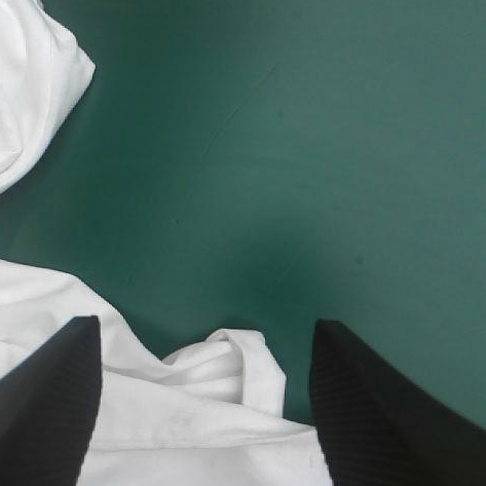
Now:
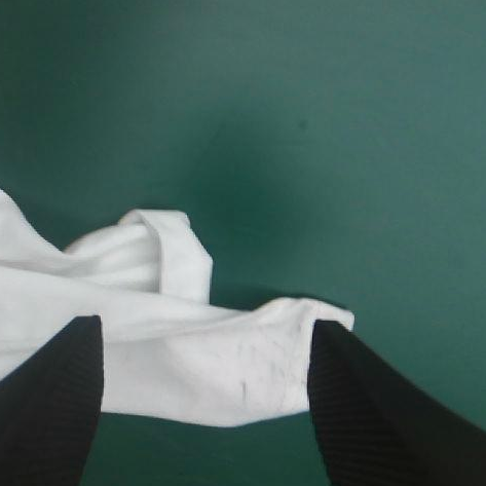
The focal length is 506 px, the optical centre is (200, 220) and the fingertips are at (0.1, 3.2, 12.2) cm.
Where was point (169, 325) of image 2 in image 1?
[249, 434]
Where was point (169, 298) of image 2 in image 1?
[249, 410]
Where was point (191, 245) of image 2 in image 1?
[267, 361]
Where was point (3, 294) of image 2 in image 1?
[113, 397]
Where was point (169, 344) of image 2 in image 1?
[249, 453]
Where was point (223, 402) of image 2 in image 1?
out of view
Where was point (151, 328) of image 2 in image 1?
[235, 436]
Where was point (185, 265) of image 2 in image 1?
[262, 380]
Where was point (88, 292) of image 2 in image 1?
[184, 400]
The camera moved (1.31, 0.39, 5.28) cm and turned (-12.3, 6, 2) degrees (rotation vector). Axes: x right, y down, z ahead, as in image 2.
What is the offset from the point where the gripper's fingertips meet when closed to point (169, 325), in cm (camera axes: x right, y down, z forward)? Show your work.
In image 1: (249, 434)
Lens distortion: small
With the camera's turn undone = (249, 434) rotated by (12.3, -6, -2) degrees = (199, 313)
Parallax in x = 199 - 169 = 30 px
Pixels from centre = 199 - 200 = -1 px
Depth = (focal length · move right - pixels from centre · move ahead) / parallax = (506 · 1.31 - (-1) · 5.28) / 30 = (662.86 - (-5.28)) / 30 = 668.14 / 30 = 22.3 cm
Right of the camera = (x - centre x) · depth / focal length = (169 - 200) · 22.3 / 506 = -1.4 cm
Down from the camera = (y - centre y) · depth / focal length = (325 - 220) · 22.3 / 506 = 4.6 cm
Offset = (right, down, depth) - fingertips = (-1.4, 4.6, 22.3) - (0.1, 3.2, 12.2) = (-1.5, 1.4, 10.1) cm
Between the fingers? no
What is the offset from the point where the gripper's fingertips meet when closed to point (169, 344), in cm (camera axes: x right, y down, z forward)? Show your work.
In image 1: (249, 453)
Lens distortion: small
With the camera's turn undone = (249, 453) rotated by (12.3, -6, -2) degrees = (200, 330)
Parallax in x = 200 - 169 = 31 px
Pixels from centre = 200 - 200 = 0 px
Depth = (focal length · move right - pixels from centre · move ahead) / parallax = (506 · 1.31 - 0 · 5.28) / 31 = (662.86 - 0) / 31 = 662.86 / 31 = 21.4 cm
Right of the camera = (x - centre x) · depth / focal length = (169 - 200) · 21.4 / 506 = -1.3 cm
Down from the camera = (y - centre y) · depth / focal length = (344 - 220) · 21.4 / 506 = 5.2 cm
Offset = (right, down, depth) - fingertips = (-1.3, 5.2, 21.4) - (0.1, 3.2, 12.2) = (-1.4, 2.0, 9.2) cm
Between the fingers? no
